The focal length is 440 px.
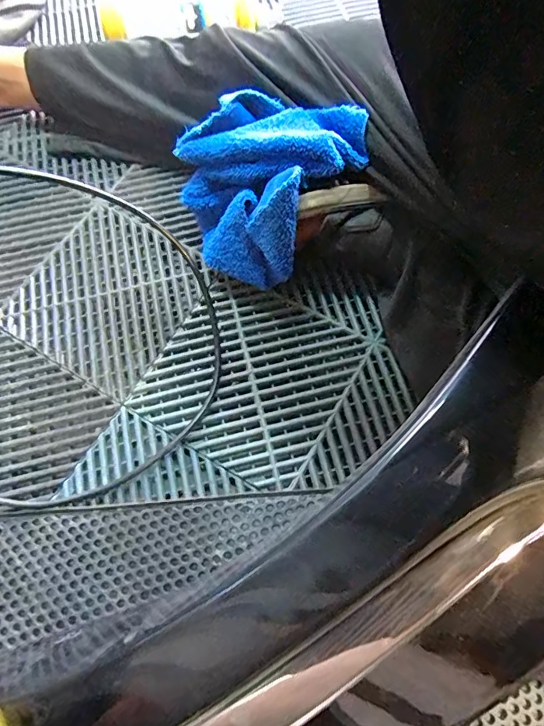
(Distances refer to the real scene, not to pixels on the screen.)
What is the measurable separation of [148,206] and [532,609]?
0.560 m

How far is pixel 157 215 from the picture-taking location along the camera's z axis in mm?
568

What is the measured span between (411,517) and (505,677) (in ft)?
0.357

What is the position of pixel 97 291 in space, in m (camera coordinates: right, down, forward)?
(-0.209, -0.085, 0.532)

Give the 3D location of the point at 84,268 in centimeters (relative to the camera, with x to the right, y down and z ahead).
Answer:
(-23.0, -11.6, 54.6)

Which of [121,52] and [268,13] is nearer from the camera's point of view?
[121,52]

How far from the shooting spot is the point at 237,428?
1.509 ft

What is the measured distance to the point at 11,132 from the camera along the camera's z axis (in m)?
0.620

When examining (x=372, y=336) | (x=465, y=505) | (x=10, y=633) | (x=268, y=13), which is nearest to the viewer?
(x=465, y=505)

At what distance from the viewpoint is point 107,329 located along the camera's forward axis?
514 millimetres

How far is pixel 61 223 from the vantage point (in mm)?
567

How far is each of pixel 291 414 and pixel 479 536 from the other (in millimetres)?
227

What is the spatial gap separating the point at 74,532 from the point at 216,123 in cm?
42.9

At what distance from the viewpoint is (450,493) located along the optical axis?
33.7 cm

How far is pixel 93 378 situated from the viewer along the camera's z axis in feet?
1.605

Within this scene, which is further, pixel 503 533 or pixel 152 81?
pixel 152 81

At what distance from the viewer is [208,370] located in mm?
485

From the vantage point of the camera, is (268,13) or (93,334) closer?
(93,334)

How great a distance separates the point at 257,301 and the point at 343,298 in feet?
0.325

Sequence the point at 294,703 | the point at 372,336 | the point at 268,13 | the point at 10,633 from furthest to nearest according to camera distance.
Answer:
the point at 268,13, the point at 372,336, the point at 10,633, the point at 294,703

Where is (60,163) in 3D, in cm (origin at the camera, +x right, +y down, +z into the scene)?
(-28.6, -27.0, 60.1)

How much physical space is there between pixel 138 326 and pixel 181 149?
0.197 meters

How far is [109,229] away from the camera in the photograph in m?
0.567
